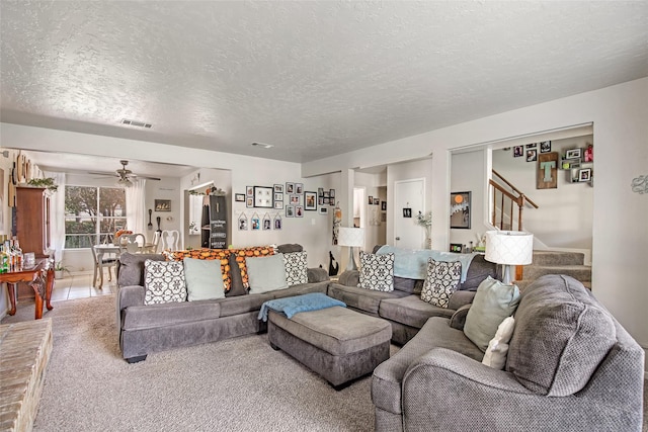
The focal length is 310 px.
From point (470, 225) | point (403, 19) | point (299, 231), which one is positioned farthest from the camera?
point (299, 231)

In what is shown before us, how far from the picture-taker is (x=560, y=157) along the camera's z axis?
209 inches

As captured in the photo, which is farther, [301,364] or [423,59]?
[301,364]

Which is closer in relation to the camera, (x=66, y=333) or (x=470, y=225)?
(x=66, y=333)

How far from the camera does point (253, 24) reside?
1.88 meters

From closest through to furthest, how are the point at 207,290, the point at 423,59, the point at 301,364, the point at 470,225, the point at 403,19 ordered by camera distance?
the point at 403,19, the point at 423,59, the point at 301,364, the point at 207,290, the point at 470,225

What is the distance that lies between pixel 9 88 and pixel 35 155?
12.8 ft

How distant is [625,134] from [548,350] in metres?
2.55

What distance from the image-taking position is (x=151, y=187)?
856cm

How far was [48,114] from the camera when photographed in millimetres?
3502

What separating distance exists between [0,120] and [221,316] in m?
3.56

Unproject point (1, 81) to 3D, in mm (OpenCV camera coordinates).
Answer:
(-2725, -1138, 2650)

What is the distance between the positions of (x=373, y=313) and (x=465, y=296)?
0.96 m

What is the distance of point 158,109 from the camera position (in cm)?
335

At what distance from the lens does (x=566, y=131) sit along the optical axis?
129 inches

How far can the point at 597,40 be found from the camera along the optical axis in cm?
205

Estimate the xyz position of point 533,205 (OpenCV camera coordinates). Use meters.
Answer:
(3.70, -0.18, 5.55)

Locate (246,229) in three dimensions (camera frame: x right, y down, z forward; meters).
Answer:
(-1.47, 0.25, 5.96)

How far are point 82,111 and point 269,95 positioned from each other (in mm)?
2144

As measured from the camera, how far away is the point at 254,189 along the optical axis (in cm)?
602

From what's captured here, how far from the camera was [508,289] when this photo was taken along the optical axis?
2.10m

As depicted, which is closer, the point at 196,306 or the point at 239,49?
the point at 239,49

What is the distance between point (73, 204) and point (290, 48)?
26.9ft
